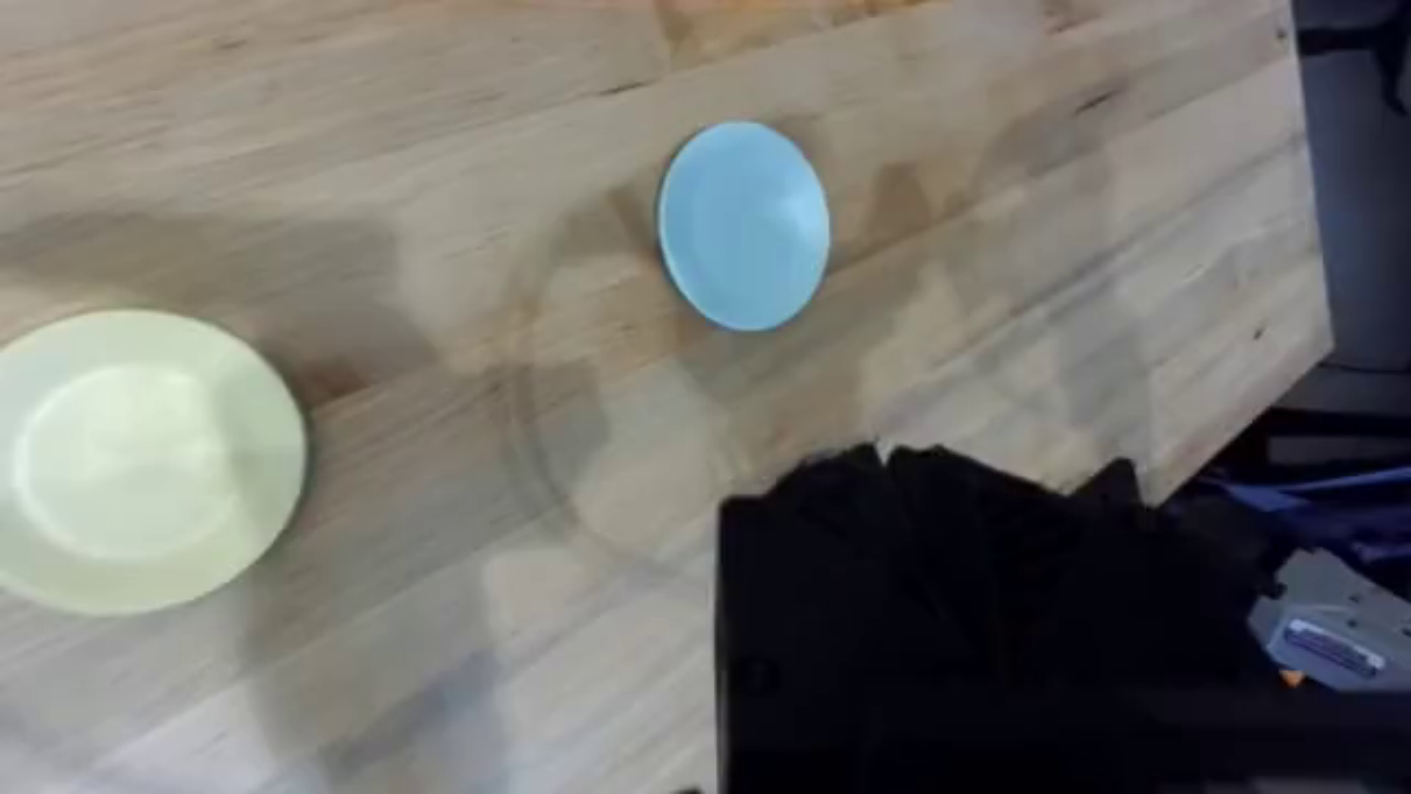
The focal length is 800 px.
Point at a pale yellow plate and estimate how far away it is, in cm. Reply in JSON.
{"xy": [155, 442], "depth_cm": 31.2}
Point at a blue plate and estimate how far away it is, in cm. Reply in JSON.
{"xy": [741, 206], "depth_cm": 45.0}
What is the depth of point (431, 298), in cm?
36.9
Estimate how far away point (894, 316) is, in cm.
52.1
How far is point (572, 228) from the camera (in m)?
0.403
